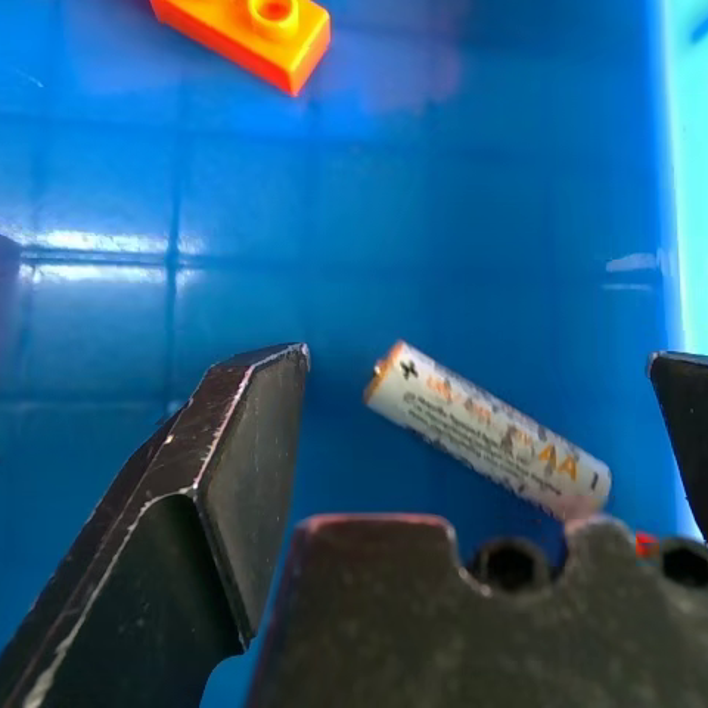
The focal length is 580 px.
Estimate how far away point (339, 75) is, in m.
0.122
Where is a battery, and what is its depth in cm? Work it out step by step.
Pixel: (487, 444)
Edge pixels: (374, 367), (604, 505)
Span in the image = √((604 − 374)² + (505 − 367)²) = 268 px
Physical span ≈ 5.1 cm
Depth = focal length × physical span / span in the image = 580 × 5.1 / 268 = 11.0 cm
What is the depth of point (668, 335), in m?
0.129
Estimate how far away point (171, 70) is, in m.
0.115
